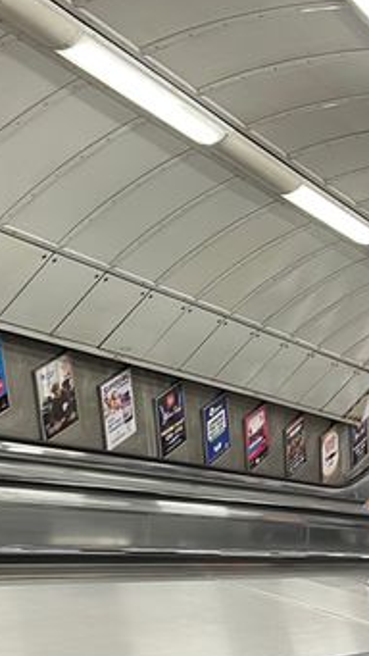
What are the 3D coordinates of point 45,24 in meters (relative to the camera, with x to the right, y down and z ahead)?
(-0.86, -1.88, 7.41)

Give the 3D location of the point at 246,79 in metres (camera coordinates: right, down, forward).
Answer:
(0.47, -1.88, 9.06)

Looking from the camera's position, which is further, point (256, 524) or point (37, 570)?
point (256, 524)

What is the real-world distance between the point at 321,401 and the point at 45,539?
40.8 ft

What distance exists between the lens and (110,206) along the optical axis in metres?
10.8

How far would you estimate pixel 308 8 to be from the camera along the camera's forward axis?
7.83 meters

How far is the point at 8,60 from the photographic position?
813 cm

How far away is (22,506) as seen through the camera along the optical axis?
22.9 feet

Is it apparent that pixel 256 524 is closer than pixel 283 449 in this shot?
Yes

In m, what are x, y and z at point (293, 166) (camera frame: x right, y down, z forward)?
(1.02, -1.51, 11.18)

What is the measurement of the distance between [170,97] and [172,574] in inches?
193

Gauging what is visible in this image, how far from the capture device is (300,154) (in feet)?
36.0

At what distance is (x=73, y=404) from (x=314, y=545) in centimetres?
359

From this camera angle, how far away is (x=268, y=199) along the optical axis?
1209 centimetres

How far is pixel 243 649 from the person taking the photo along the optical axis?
3.14m

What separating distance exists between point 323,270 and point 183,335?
2.07 m

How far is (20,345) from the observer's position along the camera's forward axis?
1244cm

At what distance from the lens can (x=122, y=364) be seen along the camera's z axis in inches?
563

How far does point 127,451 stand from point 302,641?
36.7ft

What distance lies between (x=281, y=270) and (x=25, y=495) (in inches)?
304

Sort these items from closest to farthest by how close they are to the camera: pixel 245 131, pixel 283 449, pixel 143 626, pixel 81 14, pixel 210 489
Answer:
pixel 143 626, pixel 81 14, pixel 245 131, pixel 210 489, pixel 283 449

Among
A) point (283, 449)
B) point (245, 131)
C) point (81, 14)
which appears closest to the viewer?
point (81, 14)

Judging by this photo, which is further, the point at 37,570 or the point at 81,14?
the point at 81,14
